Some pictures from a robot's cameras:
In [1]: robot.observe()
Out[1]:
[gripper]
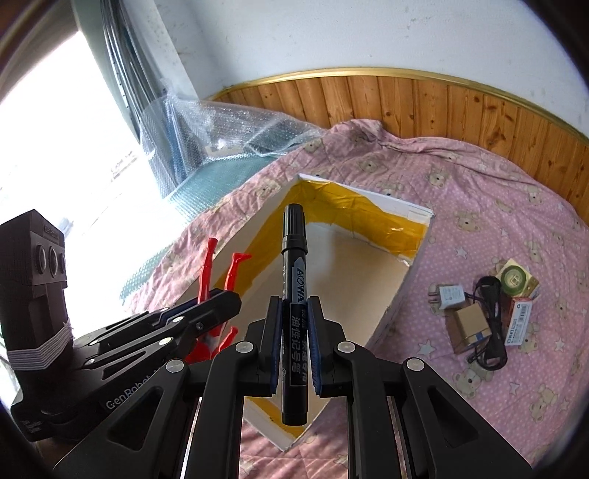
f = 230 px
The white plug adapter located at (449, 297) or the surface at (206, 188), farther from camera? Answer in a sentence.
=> It's the surface at (206, 188).
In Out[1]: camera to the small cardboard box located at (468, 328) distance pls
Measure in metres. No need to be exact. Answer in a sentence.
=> I'd say 0.21 m.
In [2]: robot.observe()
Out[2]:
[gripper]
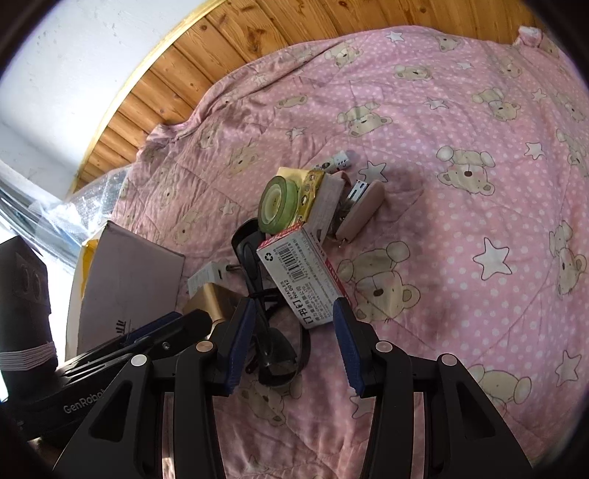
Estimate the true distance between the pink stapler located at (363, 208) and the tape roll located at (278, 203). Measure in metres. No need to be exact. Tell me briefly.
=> Just about 0.07 m.
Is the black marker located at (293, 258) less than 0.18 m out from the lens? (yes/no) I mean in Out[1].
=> Yes
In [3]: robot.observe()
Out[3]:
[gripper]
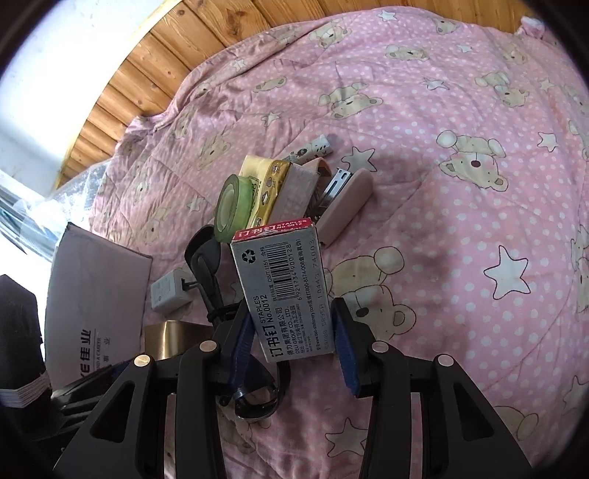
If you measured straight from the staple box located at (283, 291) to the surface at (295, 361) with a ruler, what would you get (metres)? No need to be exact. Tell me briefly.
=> Around 0.06 m.
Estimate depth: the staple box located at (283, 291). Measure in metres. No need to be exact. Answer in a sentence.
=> It's roughly 0.10 m from the lens.
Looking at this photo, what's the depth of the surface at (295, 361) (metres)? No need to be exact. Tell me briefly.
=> About 0.13 m.
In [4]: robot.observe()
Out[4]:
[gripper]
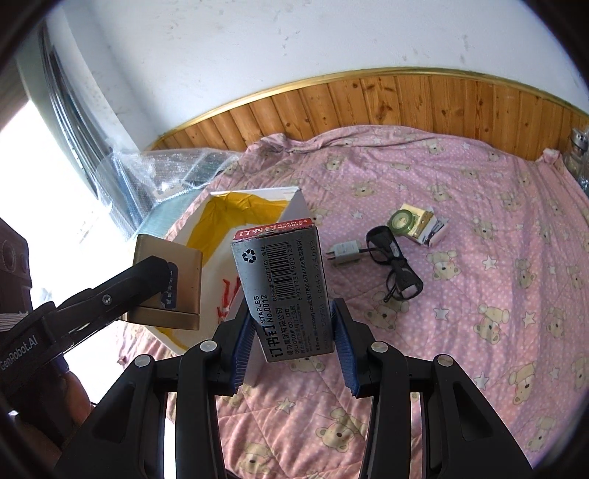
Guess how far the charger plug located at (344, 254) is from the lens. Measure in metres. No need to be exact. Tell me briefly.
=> Somewhere near 0.38 m.
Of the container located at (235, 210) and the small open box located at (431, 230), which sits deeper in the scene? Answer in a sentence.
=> The container is more distant.
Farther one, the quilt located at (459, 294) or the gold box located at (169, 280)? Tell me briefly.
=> The quilt, I'd say.
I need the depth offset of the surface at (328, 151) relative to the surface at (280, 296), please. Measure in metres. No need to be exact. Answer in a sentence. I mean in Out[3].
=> It's 0.07 m farther away.
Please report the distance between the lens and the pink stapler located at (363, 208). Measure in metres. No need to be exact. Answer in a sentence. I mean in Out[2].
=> It's roughly 0.17 m from the lens.
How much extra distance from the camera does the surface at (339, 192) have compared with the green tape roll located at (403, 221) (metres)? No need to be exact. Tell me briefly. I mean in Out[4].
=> Around 0.16 m, I think.
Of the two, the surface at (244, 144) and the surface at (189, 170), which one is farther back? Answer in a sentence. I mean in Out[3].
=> It's the surface at (189, 170).
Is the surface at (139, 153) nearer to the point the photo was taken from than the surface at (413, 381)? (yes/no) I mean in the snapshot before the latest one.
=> No
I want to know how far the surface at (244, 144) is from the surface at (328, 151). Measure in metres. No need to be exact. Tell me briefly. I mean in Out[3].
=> Best guess: 0.11 m.
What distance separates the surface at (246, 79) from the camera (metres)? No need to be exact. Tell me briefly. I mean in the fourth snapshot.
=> Somewhere near 0.57 m.
